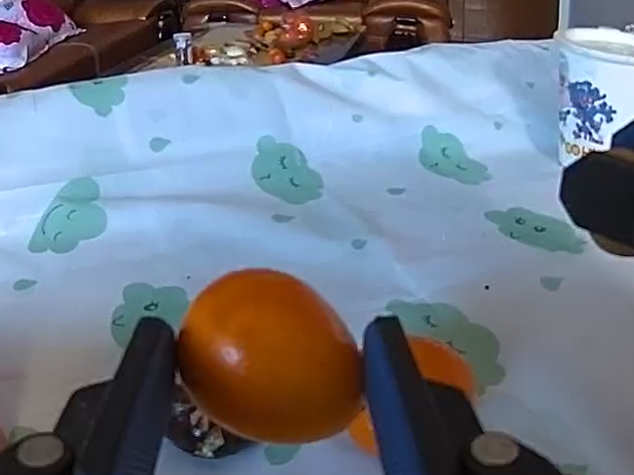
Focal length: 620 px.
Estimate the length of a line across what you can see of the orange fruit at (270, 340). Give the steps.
Actual size ≈ 3.4 cm
Edges: (270, 270), (270, 442)
Size in the image = 442 − 270 = 172 px
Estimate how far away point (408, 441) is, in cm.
8.3
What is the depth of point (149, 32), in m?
3.30
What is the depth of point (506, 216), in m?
0.35
